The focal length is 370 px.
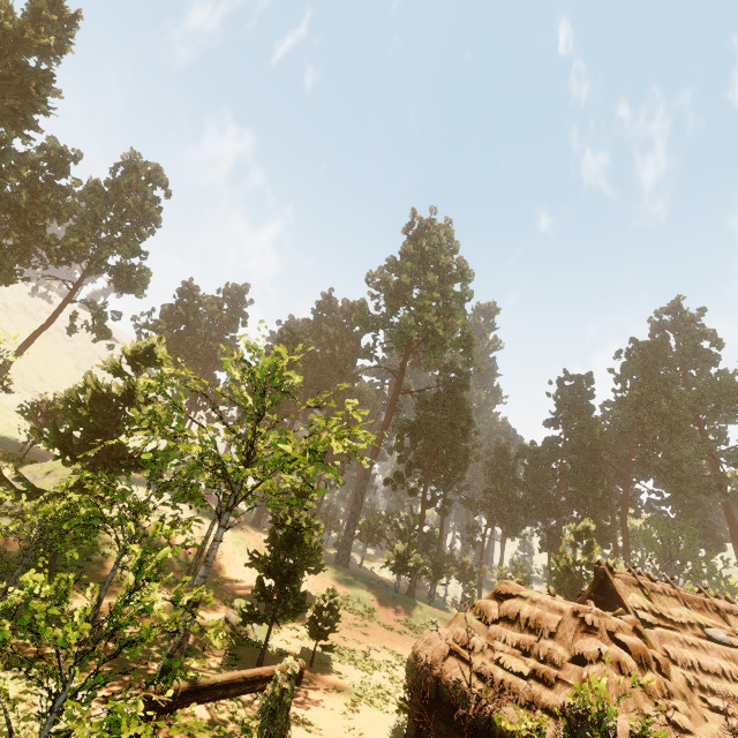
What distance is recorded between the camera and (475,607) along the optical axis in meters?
12.2

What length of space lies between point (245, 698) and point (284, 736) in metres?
8.14

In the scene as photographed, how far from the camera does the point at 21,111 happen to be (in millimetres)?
26938

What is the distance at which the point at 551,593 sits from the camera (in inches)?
532

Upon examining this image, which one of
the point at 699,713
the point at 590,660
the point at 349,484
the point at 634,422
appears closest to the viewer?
the point at 590,660

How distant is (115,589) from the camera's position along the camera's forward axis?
66.2 ft

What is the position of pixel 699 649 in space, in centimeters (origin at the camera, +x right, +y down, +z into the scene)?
(1257, 1068, 1404)

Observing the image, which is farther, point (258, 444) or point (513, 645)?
point (258, 444)

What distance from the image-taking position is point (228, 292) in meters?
55.2

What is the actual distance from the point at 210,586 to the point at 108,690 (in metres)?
16.5

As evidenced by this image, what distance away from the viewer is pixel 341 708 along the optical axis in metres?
15.7

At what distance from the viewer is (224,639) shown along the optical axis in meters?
19.0

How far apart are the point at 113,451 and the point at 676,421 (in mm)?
63512

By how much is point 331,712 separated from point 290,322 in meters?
64.4

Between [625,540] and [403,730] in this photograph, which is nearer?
[403,730]

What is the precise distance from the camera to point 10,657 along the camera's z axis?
40.0ft

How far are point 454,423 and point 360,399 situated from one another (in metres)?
16.7

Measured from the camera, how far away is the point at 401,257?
5481 cm

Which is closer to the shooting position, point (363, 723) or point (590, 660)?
point (590, 660)

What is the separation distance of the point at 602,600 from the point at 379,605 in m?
22.7

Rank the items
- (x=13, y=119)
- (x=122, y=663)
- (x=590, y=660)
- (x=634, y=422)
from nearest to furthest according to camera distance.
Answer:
1. (x=590, y=660)
2. (x=122, y=663)
3. (x=13, y=119)
4. (x=634, y=422)

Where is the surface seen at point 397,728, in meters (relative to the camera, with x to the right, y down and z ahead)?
(1.16, 14.80, 15.20)

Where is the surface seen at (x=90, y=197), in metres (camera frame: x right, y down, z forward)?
(-26.58, -16.34, 35.22)
